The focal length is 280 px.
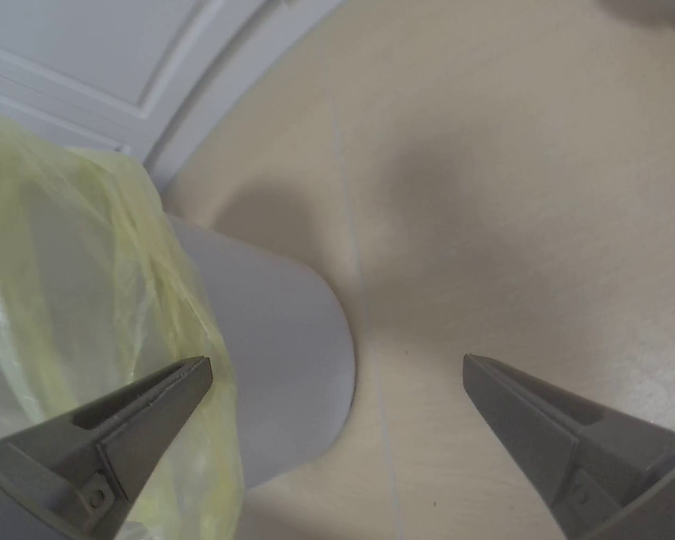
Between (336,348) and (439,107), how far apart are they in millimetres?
188

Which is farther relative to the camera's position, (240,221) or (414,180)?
(240,221)

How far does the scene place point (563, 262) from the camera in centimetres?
11.9

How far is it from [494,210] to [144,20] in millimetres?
509

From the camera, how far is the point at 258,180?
334 mm

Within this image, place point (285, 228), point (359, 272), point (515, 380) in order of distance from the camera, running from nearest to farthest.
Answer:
point (515, 380) < point (359, 272) < point (285, 228)

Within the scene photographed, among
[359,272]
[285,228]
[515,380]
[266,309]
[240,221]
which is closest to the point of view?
[515,380]

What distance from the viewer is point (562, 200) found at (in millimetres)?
121

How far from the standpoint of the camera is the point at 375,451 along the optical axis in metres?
0.174

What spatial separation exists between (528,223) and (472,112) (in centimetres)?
8.9

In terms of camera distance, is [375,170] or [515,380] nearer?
[515,380]

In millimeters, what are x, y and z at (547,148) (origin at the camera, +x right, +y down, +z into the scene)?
(123, -66, 127)

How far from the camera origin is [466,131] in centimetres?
16.3

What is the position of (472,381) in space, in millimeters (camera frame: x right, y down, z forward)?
(49, 42, 94)

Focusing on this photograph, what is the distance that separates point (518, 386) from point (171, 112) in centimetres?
61.3

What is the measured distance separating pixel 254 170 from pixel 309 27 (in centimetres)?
25.2

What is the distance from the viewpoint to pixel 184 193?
544mm

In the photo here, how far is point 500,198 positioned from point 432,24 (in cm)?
19.2

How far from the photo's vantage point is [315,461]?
0.675 feet

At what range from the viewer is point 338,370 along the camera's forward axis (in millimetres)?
177

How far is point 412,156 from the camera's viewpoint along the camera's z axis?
7.51 inches

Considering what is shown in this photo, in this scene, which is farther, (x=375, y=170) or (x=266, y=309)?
(x=375, y=170)

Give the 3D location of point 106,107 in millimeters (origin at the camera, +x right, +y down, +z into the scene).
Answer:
(-451, -295, 371)
